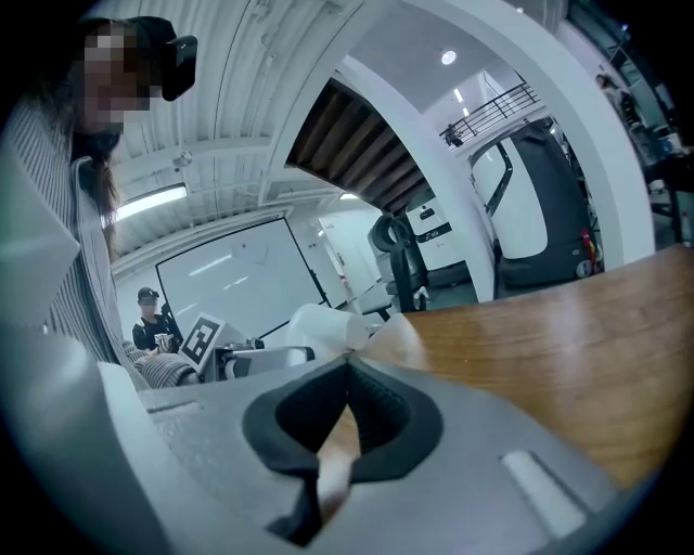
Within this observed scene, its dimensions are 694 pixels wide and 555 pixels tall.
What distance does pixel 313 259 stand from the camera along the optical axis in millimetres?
3406

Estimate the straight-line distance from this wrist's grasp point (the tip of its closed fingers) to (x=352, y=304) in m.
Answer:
3.517

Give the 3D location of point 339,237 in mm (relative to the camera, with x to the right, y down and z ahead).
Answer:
(-217, -925, 3928)

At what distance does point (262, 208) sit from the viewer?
2732 mm

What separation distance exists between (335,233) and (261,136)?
2.570 m

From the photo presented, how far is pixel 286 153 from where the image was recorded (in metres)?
1.739

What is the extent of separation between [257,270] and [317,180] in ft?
8.077

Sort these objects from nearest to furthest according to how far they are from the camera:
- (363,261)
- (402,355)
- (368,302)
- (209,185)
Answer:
1. (402,355)
2. (209,185)
3. (368,302)
4. (363,261)

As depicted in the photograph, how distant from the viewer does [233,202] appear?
7.717 feet

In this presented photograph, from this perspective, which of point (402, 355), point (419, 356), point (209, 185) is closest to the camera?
point (419, 356)

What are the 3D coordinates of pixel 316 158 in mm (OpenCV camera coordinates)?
(-471, -1686, 2045)

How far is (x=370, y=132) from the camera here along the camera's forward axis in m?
1.635

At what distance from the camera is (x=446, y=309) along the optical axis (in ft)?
1.617

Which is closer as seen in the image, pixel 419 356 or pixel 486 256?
pixel 419 356

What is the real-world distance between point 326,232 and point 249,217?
5.589ft

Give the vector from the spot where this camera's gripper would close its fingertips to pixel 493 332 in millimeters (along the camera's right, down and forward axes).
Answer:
(325, 71, 173)

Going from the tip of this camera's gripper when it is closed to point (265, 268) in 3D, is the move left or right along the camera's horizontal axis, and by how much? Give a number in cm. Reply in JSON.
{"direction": "left", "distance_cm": 70.5}

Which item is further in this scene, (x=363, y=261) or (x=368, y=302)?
(x=363, y=261)

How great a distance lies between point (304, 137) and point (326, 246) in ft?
7.393

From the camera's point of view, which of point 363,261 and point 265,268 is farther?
point 363,261

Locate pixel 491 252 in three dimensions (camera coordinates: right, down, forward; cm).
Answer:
(143.2, -23.9, 133.0)

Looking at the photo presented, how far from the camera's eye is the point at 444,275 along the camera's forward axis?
1.636 m

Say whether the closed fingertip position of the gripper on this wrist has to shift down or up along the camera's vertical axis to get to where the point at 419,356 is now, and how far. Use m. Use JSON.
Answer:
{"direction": "down", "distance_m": 0.142}

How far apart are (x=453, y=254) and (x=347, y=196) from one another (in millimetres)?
3104

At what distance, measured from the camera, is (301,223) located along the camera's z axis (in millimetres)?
3415

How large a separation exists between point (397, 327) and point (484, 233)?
1.512m

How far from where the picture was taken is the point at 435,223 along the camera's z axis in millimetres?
1561
